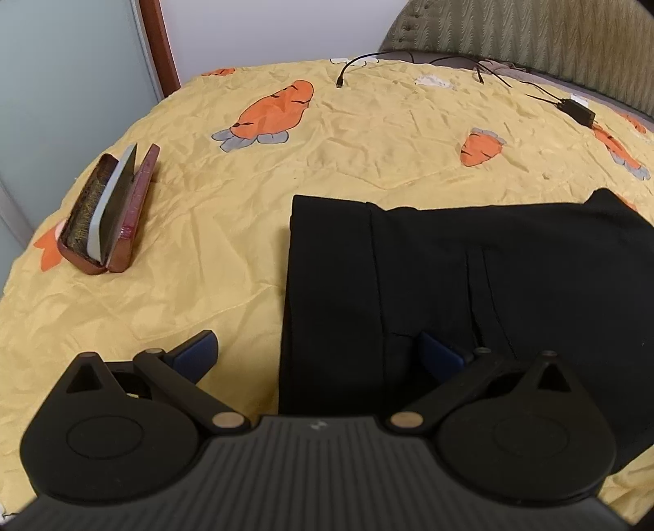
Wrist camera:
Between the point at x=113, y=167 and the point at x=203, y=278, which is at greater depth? The point at x=113, y=167
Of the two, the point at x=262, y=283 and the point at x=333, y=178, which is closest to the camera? The point at x=262, y=283
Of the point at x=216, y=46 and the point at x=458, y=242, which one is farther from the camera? The point at x=216, y=46
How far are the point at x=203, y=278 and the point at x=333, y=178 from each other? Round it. 14 cm
